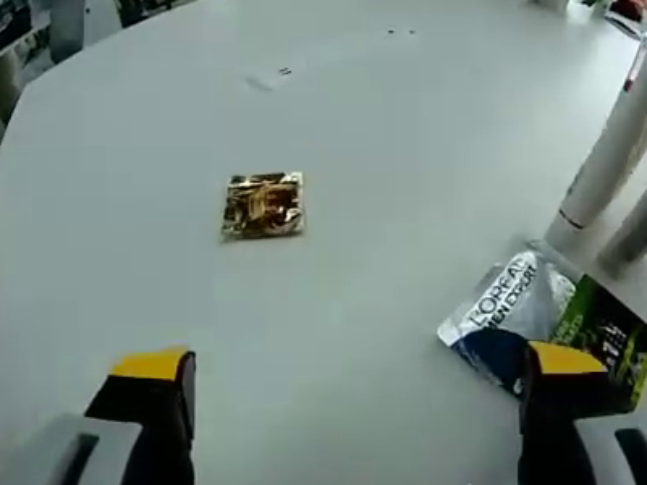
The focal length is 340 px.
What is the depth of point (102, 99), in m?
0.415
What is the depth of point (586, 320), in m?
0.188
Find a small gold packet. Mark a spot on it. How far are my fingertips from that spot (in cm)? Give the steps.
Where the fingertips would meet: pixel (343, 326), depth ≈ 12.4 cm
Small gold packet: pixel (264, 204), depth ≈ 27.0 cm
Forward = object depth - fingertip depth = 27.0 - 12.4 = 14.6 cm
Right of the fingertips ≈ -6.7 cm
Down from the fingertips ≈ -4.3 cm
Straight-line distance = sqrt(forward^2 + right^2 + down^2) = sqrt(14.6^2 + (-6.7)^2 + (-4.3)^2) = 16.6 cm
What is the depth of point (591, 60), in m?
0.504
